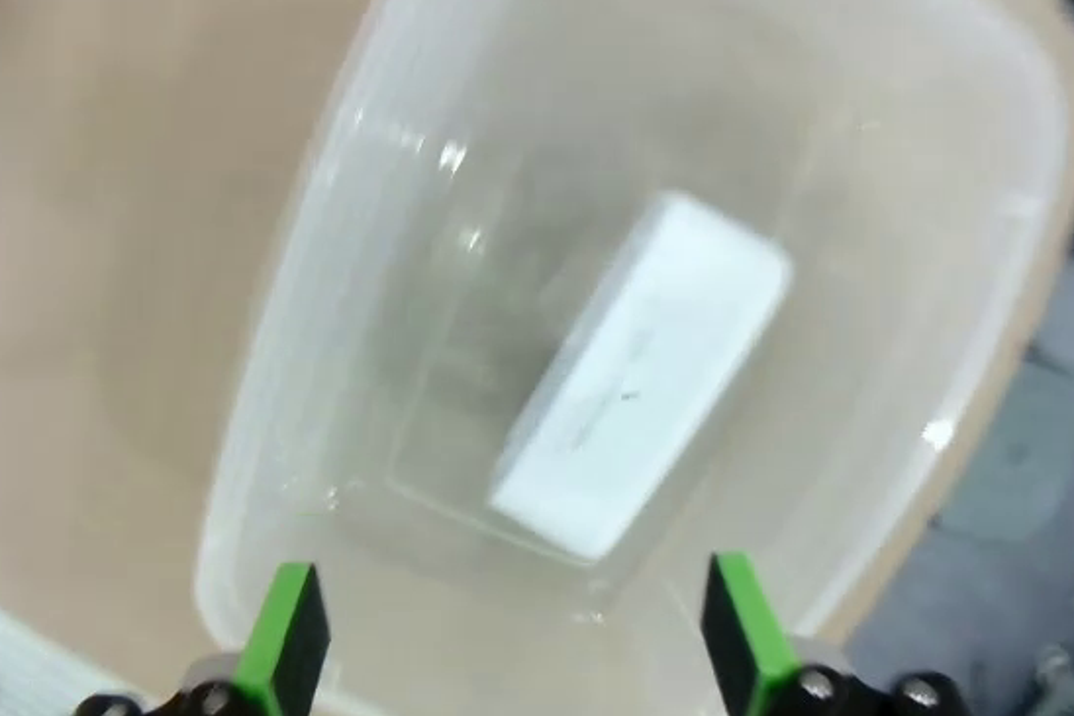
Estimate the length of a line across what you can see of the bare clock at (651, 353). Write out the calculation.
Physical size ~ 13.3 cm
Edges: (538, 537), (734, 219)
Apparent size = sqrt((734 - 538)**2 + (537 - 219)**2) = 374 px
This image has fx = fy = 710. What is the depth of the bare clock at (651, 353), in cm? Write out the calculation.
Distance from the camera = focal length * physical size / apparent size = 710 * 13.3 / 374 = 25.2 cm
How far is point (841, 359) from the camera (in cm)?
27.4
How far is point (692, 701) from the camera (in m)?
0.276
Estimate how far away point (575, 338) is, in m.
0.254
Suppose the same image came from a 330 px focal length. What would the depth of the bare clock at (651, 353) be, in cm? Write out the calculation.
Distance from the camera = focal length * physical size / apparent size = 330 * 13.3 / 374 = 11.7 cm
